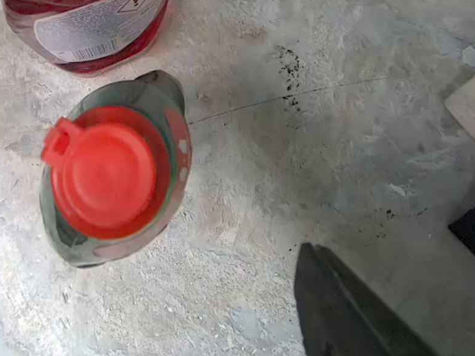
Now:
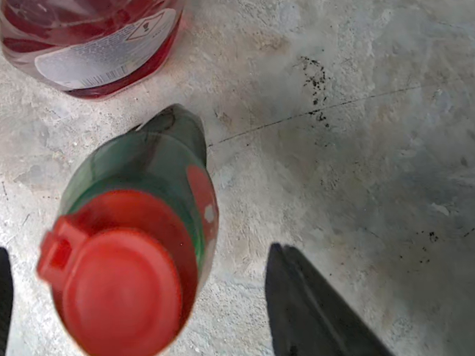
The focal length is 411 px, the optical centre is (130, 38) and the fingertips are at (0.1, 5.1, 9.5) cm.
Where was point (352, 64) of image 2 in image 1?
[324, 55]
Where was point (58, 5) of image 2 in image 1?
out of view
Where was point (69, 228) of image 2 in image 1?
[66, 124]
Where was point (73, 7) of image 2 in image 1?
out of view
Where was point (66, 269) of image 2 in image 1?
[66, 153]
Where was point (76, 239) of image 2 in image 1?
[74, 131]
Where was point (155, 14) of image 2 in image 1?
out of view
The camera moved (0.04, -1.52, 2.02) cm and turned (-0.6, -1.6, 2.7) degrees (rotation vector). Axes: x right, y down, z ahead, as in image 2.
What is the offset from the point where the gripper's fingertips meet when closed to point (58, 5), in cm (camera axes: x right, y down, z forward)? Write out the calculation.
Same point in image 1: out of view, so can't triangulate
Depth: about 12.4 cm
Right of the camera = (x - centre x) * depth / focal length = (58 - 130) * 12.4 / 411 = -2.2 cm
Down from the camera = (y - centre y) * depth / focal length = (5 - 38) * 12.4 / 411 = -1.0 cm
From the fingertips = (right, down, depth) - fingertips = (-2.2, -1.0, 12.4) - (0.1, 5.1, 9.5) = (-2.3, -6.1, 2.9) cm
Would the fingertips close on that exact spot? no
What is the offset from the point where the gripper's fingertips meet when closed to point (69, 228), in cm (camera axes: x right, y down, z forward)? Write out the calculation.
Same point in image 1: (66, 124)
Lens distortion: small
With the camera's turn undone = (66, 124) rotated by (0.6, 1.6, -2.7) degrees = (82, 122)
Shift in y = 122 - 228 = -106 px
Pixels from centre = 122 - 38 = 84 px
Depth = (focal length * move down - pixels from centre * move ahead) / shift = (411 * (-1.52) - 84 * 2.02) / (-106) = (-624.72 - 169.68) / (-106) = -794.4 / (-106) = 7.5 cm
Right of the camera: about -1.1 cm
Down from the camera: about 3.2 cm
From the fingertips = (right, down, depth) - fingertips = (-1.1, 3.2, 7.5) - (0.1, 5.1, 9.5) = (-1.2, -1.9, -2.0) cm
Would the fingertips close on that exact spot? no
